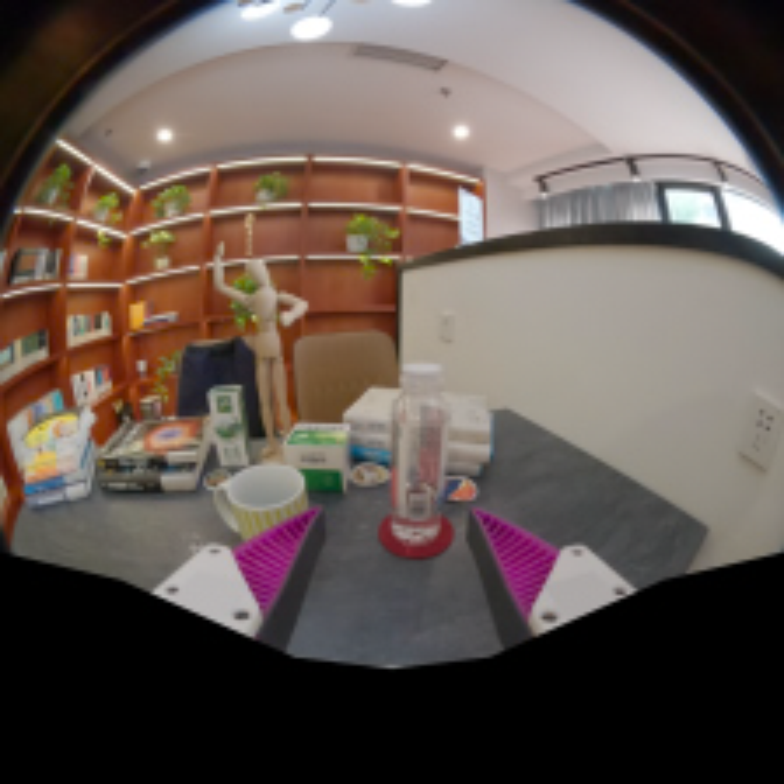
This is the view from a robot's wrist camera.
Q1. If this photo were turned upside down, would the bottle at [421, 414] show up to the left or right of the mug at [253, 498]?
A1. Left.

Q2. If you edit the photo so the mug and the bottle at [421, 414] trade places, would the mug then be on the left or right of the bottle at [421, 414]?
A2. Right.

